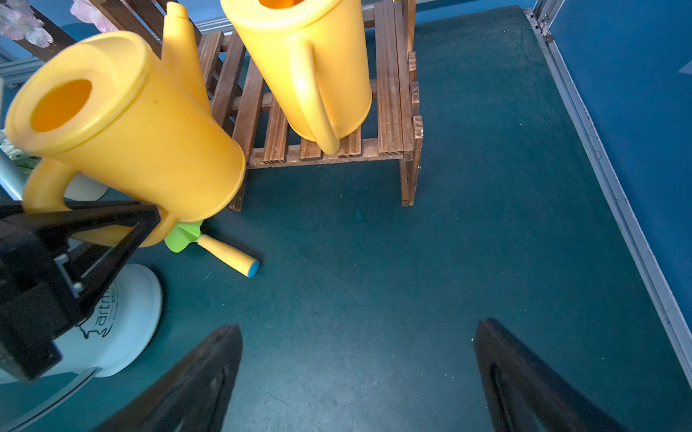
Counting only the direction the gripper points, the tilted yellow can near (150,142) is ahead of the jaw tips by 3.9 inches.
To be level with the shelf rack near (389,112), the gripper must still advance 7.6 inches.
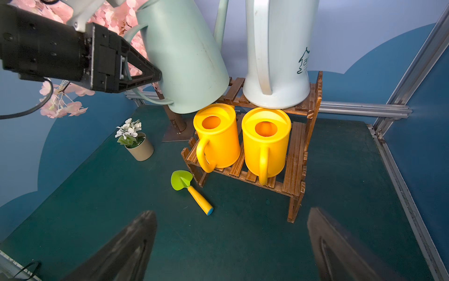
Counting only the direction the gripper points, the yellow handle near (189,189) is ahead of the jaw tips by 12.5 inches.
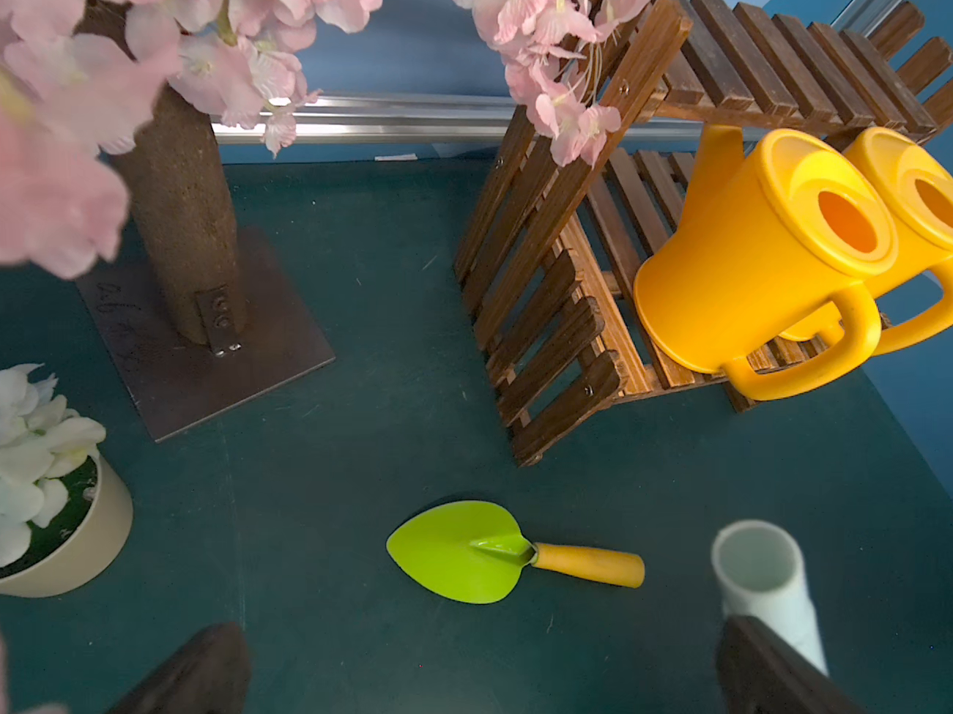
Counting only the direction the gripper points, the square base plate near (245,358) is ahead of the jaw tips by 10.6 inches.
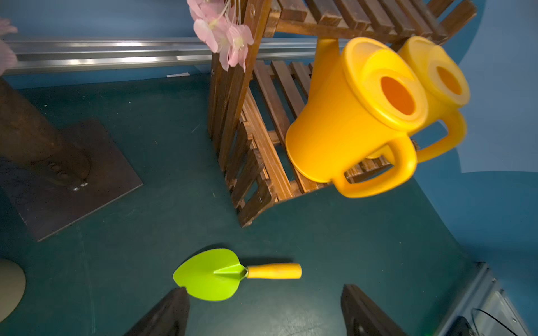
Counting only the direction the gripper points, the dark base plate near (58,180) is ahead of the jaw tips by 6.1 inches.
